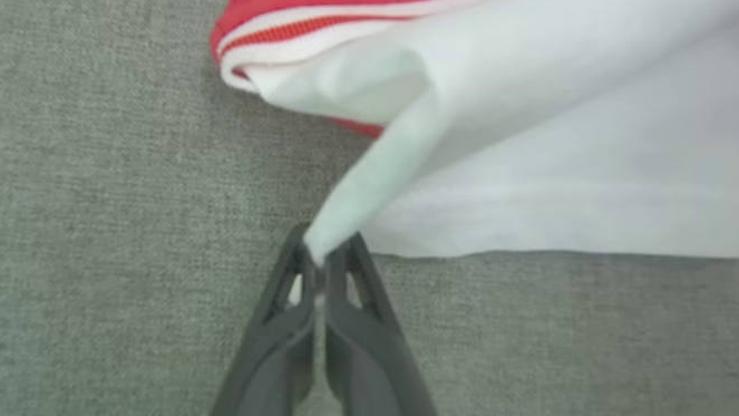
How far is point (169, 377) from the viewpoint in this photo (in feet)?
0.355

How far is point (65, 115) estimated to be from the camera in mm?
115

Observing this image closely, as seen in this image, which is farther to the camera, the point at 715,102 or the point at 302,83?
the point at 715,102

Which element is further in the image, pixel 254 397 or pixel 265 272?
pixel 265 272

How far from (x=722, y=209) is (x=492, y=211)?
65 millimetres

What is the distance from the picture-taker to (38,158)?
4.36 inches

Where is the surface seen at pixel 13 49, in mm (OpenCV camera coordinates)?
(-81, -36, 116)

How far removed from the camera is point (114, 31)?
4.88 inches

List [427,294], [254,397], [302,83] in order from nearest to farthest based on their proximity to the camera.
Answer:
1. [254,397]
2. [302,83]
3. [427,294]

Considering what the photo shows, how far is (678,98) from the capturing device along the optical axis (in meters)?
0.134

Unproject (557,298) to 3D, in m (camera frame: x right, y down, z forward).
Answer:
(0.047, 0.023, 0.138)

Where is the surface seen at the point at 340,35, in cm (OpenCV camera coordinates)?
(-0.6, -3.4, 10.7)

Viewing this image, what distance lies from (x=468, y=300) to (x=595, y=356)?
0.036 metres

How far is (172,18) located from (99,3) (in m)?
0.017

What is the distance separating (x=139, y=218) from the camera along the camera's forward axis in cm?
11.4

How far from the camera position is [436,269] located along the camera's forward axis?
0.429ft

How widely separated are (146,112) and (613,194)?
114 mm

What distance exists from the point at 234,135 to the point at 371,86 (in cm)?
4.6

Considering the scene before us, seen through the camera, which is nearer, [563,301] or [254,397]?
[254,397]

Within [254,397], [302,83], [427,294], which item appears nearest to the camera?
[254,397]

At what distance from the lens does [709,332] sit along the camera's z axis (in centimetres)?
14.9

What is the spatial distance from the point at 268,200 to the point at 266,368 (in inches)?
2.28

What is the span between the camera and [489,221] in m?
0.131
